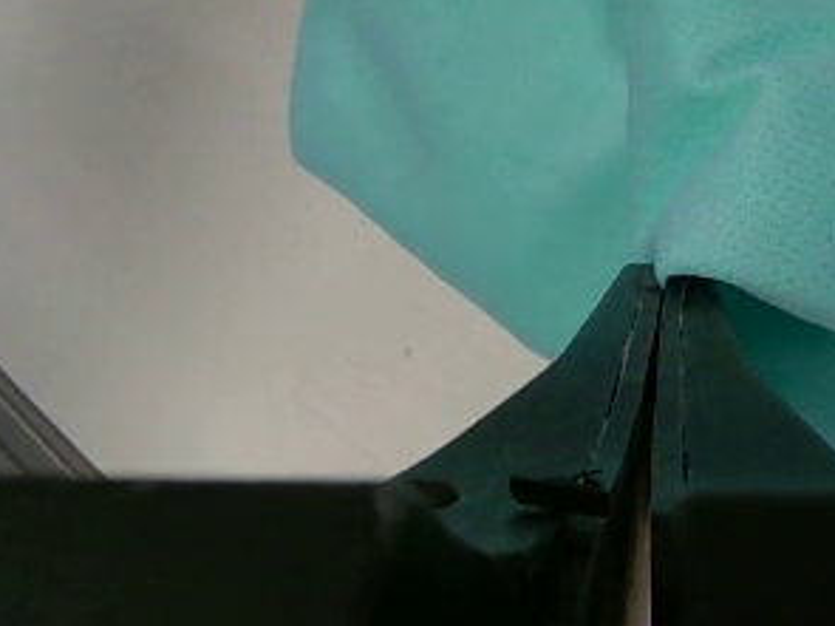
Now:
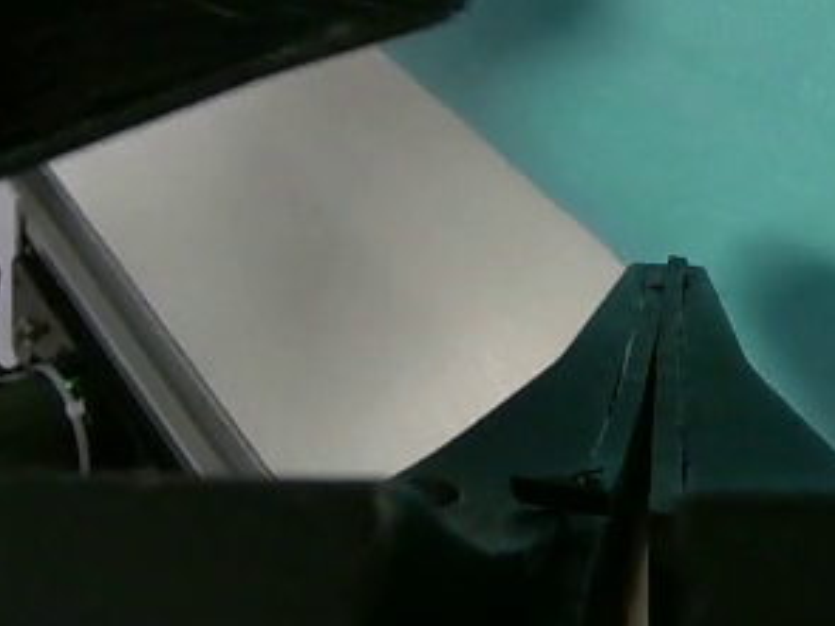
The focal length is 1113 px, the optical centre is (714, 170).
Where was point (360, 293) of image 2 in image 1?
[150, 205]
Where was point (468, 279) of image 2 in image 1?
[255, 165]
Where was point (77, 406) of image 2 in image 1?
out of view
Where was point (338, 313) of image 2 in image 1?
[127, 230]
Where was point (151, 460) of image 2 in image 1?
out of view
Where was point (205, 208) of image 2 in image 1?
out of view
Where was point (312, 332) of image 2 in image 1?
[99, 257]
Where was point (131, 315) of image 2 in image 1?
out of view
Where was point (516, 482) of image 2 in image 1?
on the gripper
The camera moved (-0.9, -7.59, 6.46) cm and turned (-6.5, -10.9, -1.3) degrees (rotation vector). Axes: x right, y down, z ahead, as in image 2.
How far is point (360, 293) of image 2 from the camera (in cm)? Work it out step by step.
Match in image 1: (150, 205)
Lens distortion: small
Without the rotation = (150, 205) rotated by (6.5, 10.9, 1.3) degrees = (395, 71)
Shift in y = 71 - 293 = -222 px
Pixels from centre = 71 - 170 = -99 px
Depth = (focal length * move down - pixels from centre * move ahead) / shift = (1113 * (-7.59) - (-99) * 6.46) / (-222) = (-8447.67 - (-639.54)) / (-222) = -7808.13 / (-222) = 35.2 cm
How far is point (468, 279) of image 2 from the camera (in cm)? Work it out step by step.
Match in image 1: (255, 165)
Lens distortion: small
Without the rotation = (255, 165) rotated by (6.5, 10.9, 1.3) degrees = (487, 34)
Shift in y = 34 - 279 = -245 px
Pixels from centre = 34 - 170 = -136 px
Depth = (focal length * move down - pixels from centre * move ahead) / shift = (1113 * (-7.59) - (-136) * 6.46) / (-245) = (-8447.67 - (-878.56)) / (-245) = -7569.11 / (-245) = 30.9 cm
